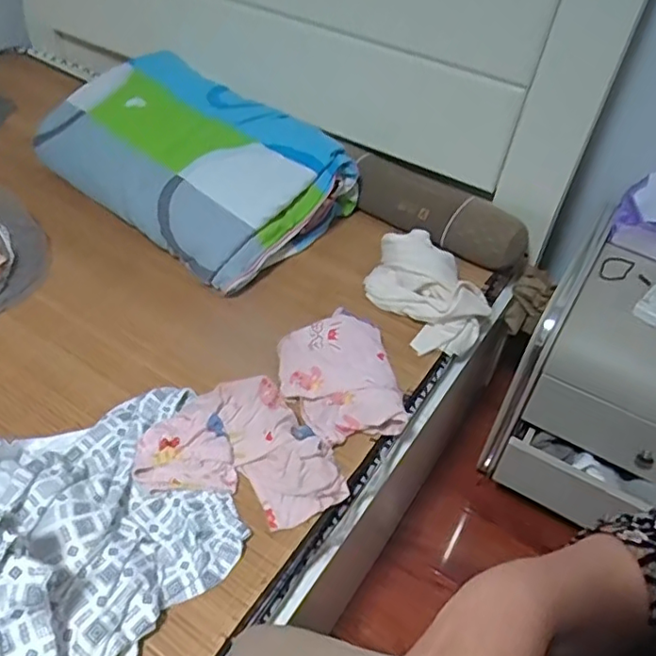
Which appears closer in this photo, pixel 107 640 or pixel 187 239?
pixel 107 640

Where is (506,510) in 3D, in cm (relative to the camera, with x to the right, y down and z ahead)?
(35.3, 36.1, 118.6)

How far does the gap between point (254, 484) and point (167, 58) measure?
0.900m

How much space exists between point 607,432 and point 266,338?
59.9 cm

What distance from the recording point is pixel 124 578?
2.096ft

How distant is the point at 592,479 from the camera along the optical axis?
3.335 feet

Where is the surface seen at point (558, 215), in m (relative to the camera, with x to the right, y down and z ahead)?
(0.488, -0.239, 1.271)

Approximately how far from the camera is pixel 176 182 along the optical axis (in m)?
1.032

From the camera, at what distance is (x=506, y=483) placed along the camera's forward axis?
1.151m

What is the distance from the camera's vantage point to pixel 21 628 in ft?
1.818

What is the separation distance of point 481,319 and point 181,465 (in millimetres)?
536

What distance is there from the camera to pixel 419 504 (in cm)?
121.5

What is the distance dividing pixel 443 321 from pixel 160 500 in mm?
504

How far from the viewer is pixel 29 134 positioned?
1.240 m

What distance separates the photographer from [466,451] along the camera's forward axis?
1.320m

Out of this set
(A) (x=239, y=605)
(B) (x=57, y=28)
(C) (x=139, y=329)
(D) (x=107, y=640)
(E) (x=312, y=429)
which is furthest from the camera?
(B) (x=57, y=28)

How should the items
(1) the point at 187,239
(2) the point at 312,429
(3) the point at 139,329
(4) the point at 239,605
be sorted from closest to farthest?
(4) the point at 239,605, (2) the point at 312,429, (3) the point at 139,329, (1) the point at 187,239

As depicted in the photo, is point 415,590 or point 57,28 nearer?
point 415,590

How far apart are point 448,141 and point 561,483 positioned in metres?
0.689

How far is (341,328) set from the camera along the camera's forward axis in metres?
0.927

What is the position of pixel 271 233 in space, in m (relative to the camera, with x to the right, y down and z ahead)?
(-0.097, -0.164, 1.038)

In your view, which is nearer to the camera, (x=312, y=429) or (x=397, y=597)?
(x=312, y=429)

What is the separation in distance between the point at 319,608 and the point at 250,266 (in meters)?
0.658
